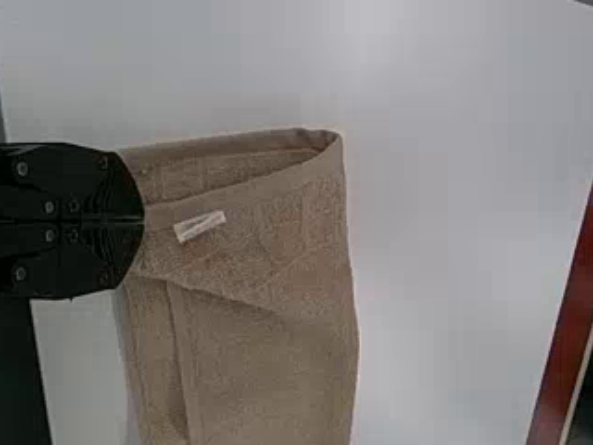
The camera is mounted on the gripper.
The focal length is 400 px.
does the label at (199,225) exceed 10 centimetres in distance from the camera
Yes.

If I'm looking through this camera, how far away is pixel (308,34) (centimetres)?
25.7 centimetres.

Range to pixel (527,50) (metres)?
0.378 metres.

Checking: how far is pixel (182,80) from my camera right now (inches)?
8.8 inches.

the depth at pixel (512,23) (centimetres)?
35.7 centimetres.

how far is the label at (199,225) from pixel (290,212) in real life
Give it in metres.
0.060 metres.

